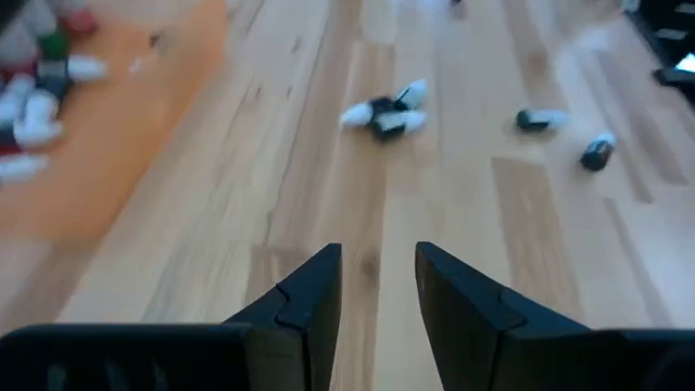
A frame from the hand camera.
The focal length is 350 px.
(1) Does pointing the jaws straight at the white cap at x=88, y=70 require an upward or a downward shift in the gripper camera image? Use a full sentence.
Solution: To point right at the white cap at x=88, y=70, the image-frame shift for the gripper is up.
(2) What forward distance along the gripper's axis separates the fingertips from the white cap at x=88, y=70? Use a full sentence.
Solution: Projected onto the approach axis, the distance from the fingertips to the white cap at x=88, y=70 comes to 20.8 centimetres.
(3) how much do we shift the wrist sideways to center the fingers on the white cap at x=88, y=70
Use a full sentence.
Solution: The left-right offset of the white cap at x=88, y=70 with respect to the end effector is 22.6 centimetres to the left.
